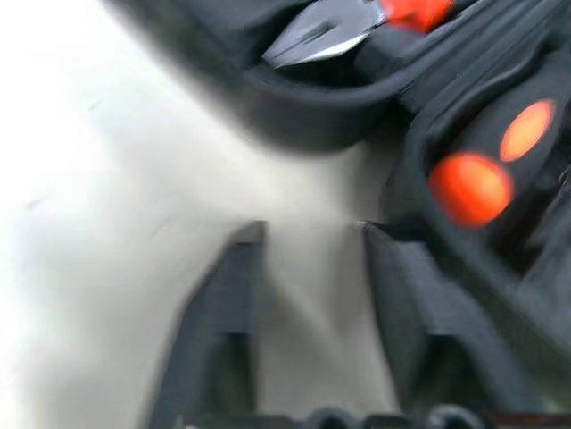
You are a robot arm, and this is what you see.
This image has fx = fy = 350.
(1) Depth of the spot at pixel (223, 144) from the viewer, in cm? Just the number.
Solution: 11.7
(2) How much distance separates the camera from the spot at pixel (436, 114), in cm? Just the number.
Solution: 9.9
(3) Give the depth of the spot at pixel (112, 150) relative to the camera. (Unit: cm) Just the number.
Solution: 10.7
